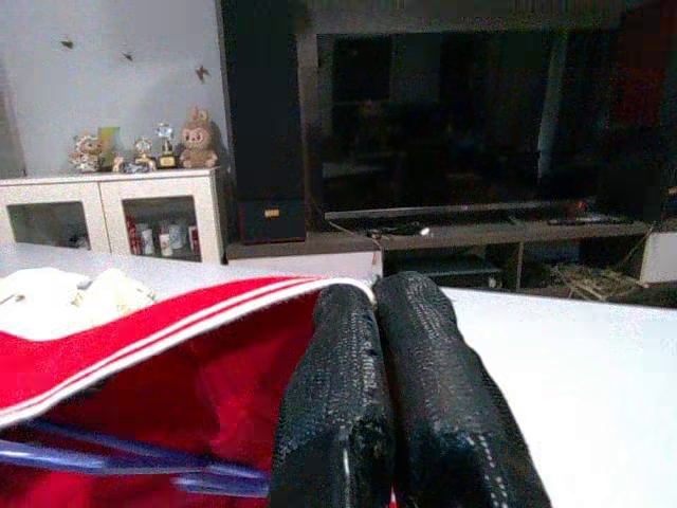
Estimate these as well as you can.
How far is pixel 502,400 from me, looking through this camera? Answer in a sentence. I'd estimate 63 millimeters.
How far is pixel 292,397 from me, looking through this camera? Answer in a sentence. I'd estimate 63 millimeters.
How far is pixel 471,354 from me, looking through this camera? Answer in a sentence. I'd estimate 68 millimeters.
